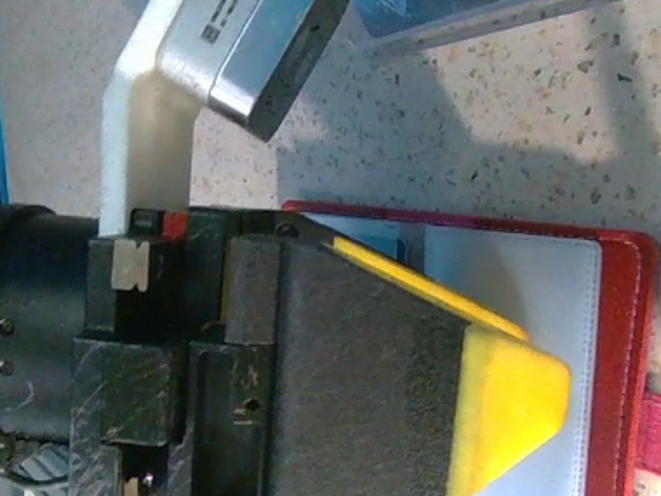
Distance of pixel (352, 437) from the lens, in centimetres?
12.4 cm
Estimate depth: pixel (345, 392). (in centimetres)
12.3 cm
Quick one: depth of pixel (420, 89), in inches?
9.1 in
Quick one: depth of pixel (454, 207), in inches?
8.7 in
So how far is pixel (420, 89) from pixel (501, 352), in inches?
5.0 in
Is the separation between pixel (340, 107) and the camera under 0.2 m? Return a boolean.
false
